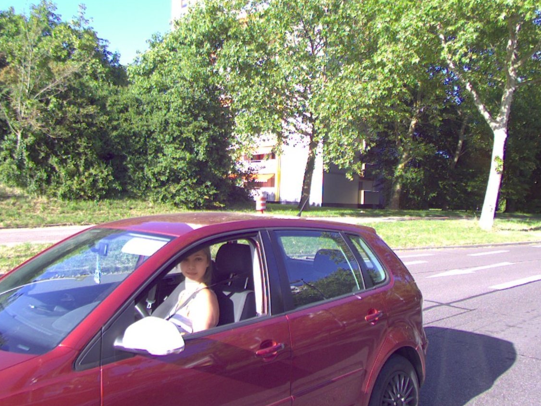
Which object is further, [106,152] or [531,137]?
[531,137]

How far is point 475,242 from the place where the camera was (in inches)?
751

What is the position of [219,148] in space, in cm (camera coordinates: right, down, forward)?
(-263, -268, 2397)

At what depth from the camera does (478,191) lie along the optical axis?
4279 centimetres

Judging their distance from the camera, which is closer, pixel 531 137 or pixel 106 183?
pixel 106 183

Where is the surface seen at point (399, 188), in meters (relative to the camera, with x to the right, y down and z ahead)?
(9.57, -1.04, 36.93)

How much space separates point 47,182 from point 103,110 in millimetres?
4476

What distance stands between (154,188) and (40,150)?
5091 mm

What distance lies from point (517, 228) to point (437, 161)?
20256 millimetres

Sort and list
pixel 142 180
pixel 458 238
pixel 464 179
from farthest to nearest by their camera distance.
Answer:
pixel 464 179
pixel 142 180
pixel 458 238

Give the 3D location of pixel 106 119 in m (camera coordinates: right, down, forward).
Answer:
(-7.54, -3.67, 21.13)

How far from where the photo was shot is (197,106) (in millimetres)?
22933

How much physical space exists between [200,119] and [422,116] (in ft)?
81.4

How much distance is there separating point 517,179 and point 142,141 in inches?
1452

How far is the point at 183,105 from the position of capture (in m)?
22.5

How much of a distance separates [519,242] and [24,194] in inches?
789

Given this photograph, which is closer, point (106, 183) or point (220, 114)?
point (106, 183)

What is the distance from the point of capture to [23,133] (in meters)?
18.8

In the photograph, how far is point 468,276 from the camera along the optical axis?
432 inches

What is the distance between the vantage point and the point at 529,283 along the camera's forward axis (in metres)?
10.2

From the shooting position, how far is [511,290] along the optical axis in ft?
30.8

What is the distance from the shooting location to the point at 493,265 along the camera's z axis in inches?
503

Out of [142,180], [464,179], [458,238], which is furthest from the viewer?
[464,179]
